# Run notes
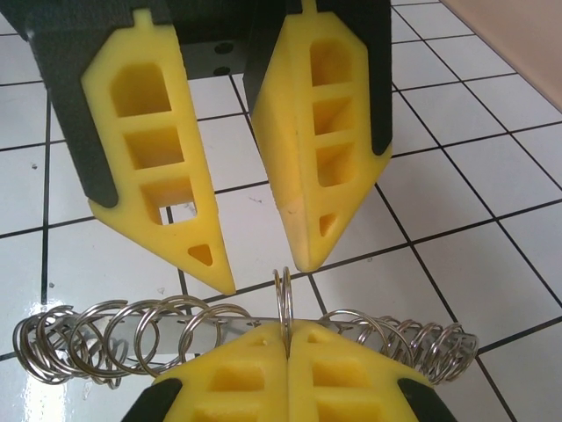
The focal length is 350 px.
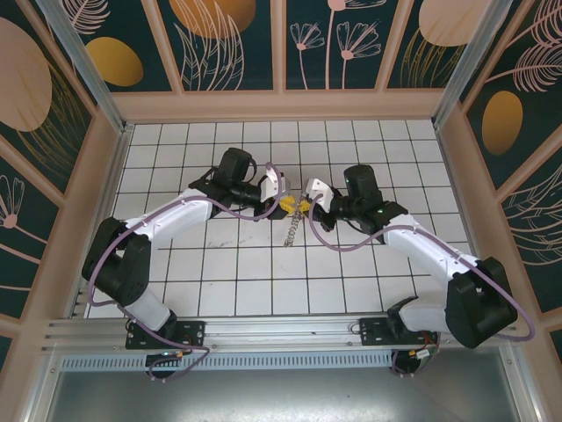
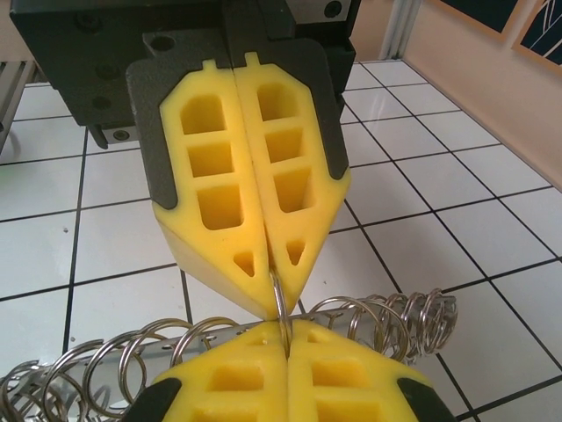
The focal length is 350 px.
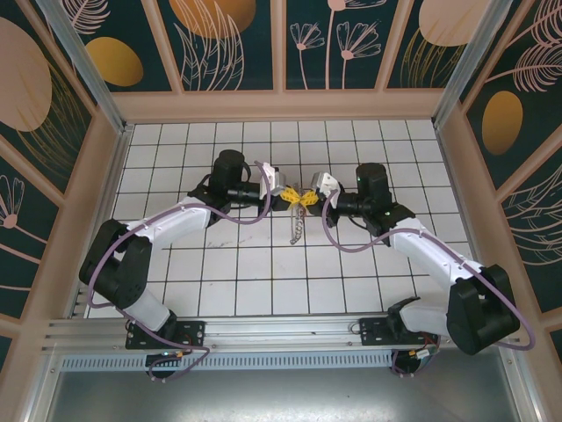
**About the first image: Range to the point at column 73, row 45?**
3 inches.

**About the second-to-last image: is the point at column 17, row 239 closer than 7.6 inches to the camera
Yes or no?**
No.

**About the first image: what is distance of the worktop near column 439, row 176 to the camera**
14 inches.

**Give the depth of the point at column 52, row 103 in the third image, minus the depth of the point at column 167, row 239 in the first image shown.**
17 inches.

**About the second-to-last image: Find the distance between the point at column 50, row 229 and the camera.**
14 inches.

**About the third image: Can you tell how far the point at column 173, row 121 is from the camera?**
3 inches.

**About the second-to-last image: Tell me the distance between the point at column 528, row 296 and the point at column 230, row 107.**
15 inches.

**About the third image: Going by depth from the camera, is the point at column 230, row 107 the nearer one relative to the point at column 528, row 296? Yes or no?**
Yes.

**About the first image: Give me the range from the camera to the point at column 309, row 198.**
3 inches.

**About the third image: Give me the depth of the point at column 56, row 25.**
4 inches.

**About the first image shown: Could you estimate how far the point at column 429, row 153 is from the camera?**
15 inches.

